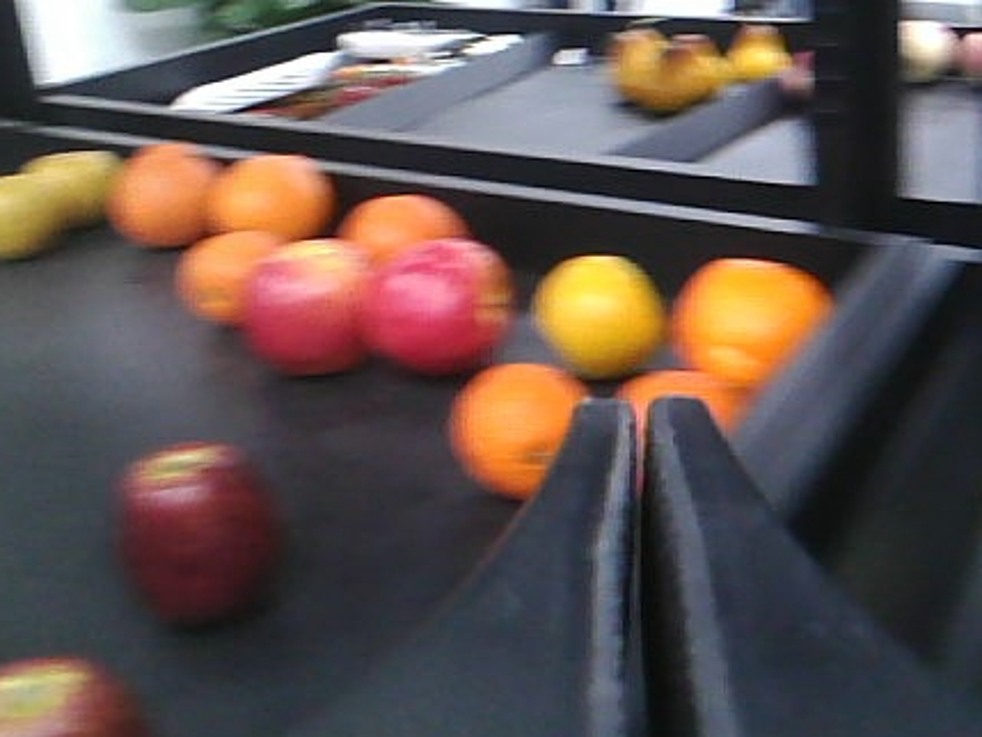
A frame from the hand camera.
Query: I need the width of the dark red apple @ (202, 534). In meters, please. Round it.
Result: Roughly 0.07 meters
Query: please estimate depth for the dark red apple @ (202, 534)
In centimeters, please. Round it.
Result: Roughly 52 centimeters
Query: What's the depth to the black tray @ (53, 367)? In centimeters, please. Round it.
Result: Roughly 83 centimeters
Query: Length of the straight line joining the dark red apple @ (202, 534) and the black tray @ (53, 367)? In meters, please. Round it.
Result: Roughly 0.38 meters
